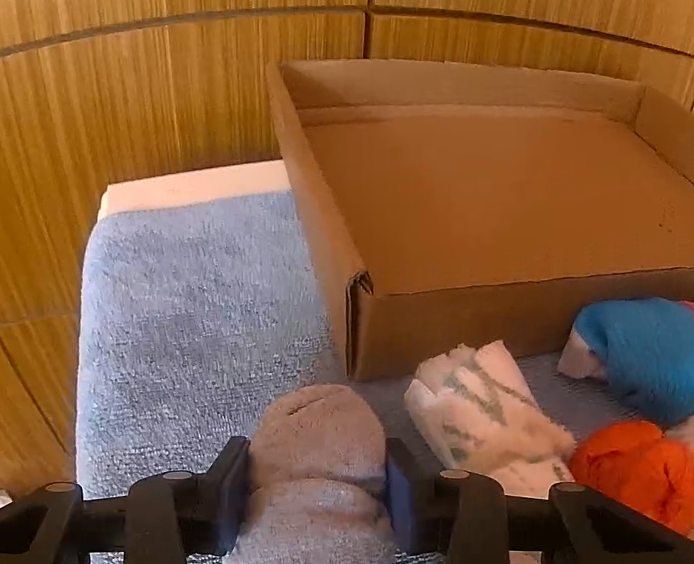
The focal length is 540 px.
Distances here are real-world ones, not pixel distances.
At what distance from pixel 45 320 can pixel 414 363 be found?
0.33 m

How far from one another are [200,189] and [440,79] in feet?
0.55

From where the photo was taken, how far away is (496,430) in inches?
5.76

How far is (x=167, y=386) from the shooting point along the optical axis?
0.19 metres

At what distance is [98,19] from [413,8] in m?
0.18

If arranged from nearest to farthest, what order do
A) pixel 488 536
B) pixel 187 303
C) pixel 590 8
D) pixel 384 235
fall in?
pixel 488 536 < pixel 187 303 < pixel 384 235 < pixel 590 8

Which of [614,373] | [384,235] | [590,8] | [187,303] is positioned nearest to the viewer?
[614,373]

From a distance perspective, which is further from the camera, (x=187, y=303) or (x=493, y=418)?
(x=187, y=303)

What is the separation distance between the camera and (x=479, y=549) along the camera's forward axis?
0.235ft

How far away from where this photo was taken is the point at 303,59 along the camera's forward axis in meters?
0.30

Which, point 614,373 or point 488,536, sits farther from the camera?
point 614,373

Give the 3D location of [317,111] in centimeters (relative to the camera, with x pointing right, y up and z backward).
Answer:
(-1.7, 10.5, -32.1)

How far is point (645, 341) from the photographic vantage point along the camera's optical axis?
172mm

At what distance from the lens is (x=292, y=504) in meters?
0.11

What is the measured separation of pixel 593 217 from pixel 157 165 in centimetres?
26.9

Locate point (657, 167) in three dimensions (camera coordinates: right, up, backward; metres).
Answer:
(0.236, 0.091, -0.358)

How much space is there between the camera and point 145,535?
0.07 m

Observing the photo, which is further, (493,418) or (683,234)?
(683,234)

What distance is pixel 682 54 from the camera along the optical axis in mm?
363

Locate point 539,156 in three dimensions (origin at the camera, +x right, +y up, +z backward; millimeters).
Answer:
(126, 84, -334)

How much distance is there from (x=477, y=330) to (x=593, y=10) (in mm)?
282

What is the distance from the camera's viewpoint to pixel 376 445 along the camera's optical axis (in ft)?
0.41

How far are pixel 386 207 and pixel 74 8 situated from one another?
20.3 centimetres
